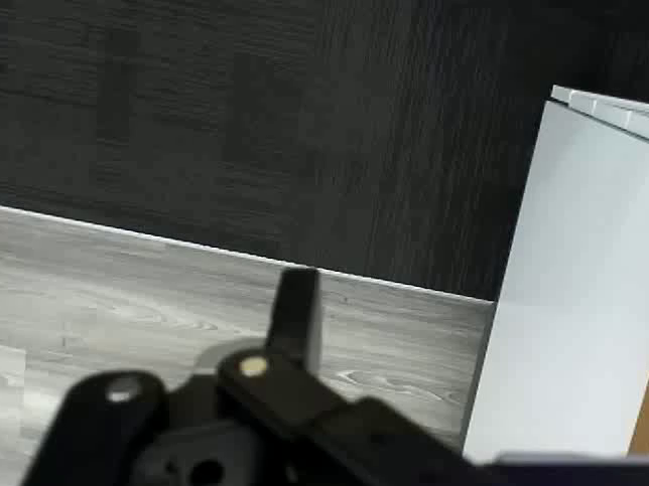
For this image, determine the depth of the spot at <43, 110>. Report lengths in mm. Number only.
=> 1359
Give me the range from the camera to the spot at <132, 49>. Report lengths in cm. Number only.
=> 130.6
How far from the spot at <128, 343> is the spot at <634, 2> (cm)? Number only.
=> 110.4
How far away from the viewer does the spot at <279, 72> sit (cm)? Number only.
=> 128.3
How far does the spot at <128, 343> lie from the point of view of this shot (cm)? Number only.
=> 146.0
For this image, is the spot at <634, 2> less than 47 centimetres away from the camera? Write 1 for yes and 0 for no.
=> 0
